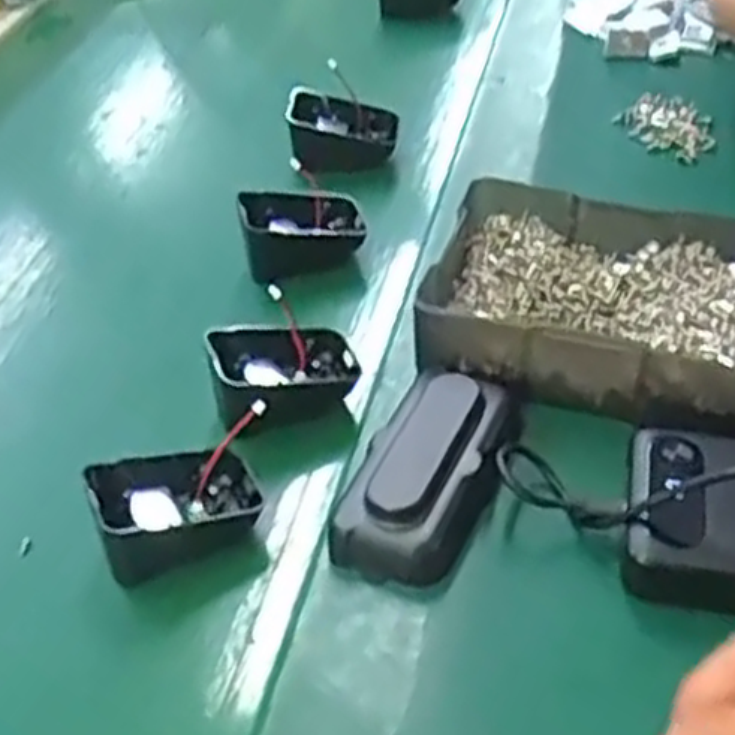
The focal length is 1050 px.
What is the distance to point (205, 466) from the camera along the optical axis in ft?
1.474

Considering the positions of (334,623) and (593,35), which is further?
(593,35)

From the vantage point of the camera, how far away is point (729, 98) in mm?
672

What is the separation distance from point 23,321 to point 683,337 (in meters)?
0.346

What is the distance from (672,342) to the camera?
0.475 m

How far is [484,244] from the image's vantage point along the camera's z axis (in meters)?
0.546

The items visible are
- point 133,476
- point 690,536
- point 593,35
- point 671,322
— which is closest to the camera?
point 690,536

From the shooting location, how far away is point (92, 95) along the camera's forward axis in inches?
37.41

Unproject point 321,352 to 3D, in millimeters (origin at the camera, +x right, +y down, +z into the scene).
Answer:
(-23, -7, 518)

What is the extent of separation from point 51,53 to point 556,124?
1.591ft

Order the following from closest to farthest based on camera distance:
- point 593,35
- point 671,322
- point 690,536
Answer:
point 690,536, point 671,322, point 593,35

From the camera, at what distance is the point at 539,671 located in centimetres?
38.4

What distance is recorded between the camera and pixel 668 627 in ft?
1.304

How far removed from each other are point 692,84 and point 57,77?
54.7 centimetres

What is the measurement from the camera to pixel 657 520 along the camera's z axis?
402mm

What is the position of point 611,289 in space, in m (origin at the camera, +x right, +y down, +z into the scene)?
(0.120, -0.038, 0.520)

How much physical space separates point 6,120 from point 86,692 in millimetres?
504

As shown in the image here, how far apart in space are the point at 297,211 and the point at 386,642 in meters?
0.282

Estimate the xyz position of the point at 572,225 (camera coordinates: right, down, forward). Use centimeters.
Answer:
(10.6, -7.4, 54.7)

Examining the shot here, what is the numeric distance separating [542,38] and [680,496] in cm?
48.2

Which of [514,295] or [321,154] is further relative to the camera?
[321,154]

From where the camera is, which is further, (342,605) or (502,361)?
(502,361)

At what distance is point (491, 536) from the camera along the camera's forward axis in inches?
16.98
